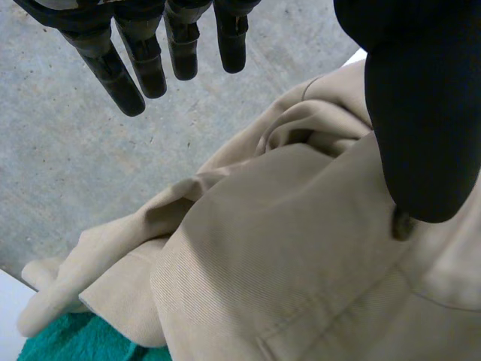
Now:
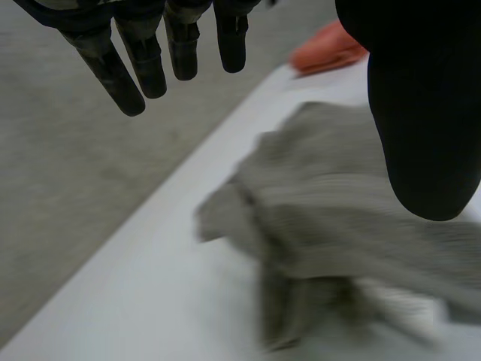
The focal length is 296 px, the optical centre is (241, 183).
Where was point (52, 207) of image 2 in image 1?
[217, 90]
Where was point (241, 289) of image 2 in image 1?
out of view
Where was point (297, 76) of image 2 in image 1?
out of view
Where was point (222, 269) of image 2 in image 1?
out of view
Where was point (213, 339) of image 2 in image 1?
out of view
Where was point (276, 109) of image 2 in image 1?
out of view
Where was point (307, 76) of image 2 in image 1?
out of view
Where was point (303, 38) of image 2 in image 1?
out of view
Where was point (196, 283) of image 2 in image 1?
out of view
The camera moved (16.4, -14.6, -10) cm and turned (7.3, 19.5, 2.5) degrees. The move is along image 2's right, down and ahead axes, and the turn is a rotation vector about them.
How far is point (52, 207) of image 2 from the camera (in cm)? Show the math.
Same point in image 1: (217, 90)
Lens distortion: small
With the camera's turn undone = (217, 90) rotated by (-7.3, -19.5, -2.5) degrees = (107, 127)
Shift in y = 127 − 207 = -80 px
Pixels from centre = 127 − 183 = -56 px
Depth = (focal length × move down − pixels from centre × move ahead) ÷ shift = (296 × (-14.6) − (-56) × (-10)) ÷ (-80) = (-4321.6 − 560) ÷ (-80) = -4881.6 ÷ (-80) = 61.0 cm
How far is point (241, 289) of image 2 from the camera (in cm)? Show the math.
Same point in image 1: out of view, so can't triangulate
Depth by eye ≈ 32.1 cm
